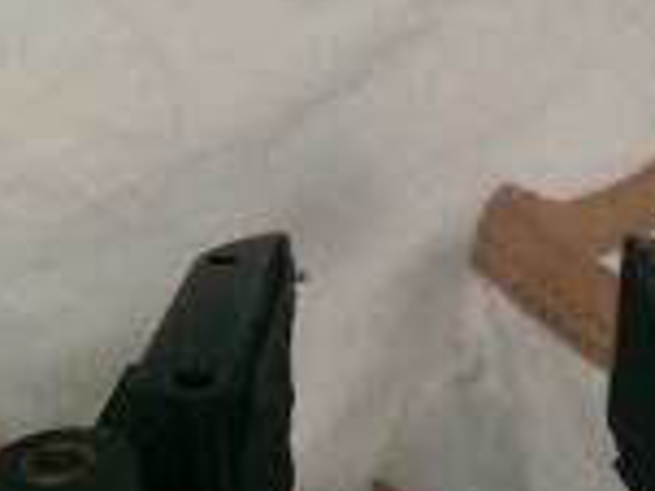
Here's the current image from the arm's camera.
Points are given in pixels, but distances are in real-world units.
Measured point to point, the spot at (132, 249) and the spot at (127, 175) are 1.5 cm apart.
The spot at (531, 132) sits 17.2 cm from the camera.
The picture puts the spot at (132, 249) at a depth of 15.7 cm.
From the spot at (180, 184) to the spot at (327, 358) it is 4.1 cm.
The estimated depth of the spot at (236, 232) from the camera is 16.0 cm.
